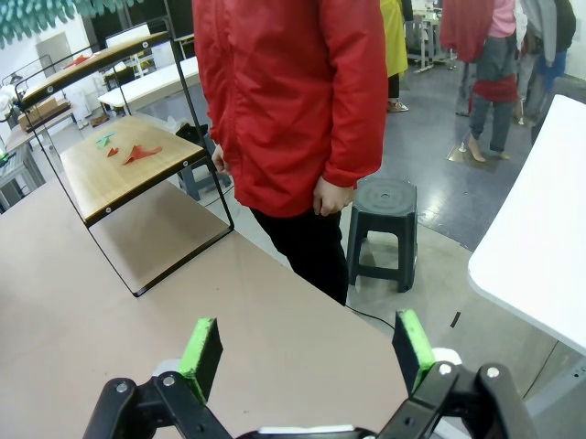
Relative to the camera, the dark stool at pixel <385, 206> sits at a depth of 127.3 centimetres.
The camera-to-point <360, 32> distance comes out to 42.6 centimetres.
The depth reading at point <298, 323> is 41.4 centimetres.
